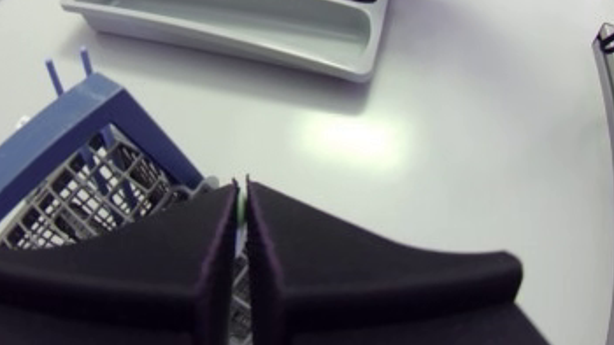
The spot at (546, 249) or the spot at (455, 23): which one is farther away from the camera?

the spot at (455, 23)

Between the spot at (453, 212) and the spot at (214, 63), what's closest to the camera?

the spot at (453, 212)

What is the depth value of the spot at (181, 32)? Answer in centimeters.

34.9 centimeters

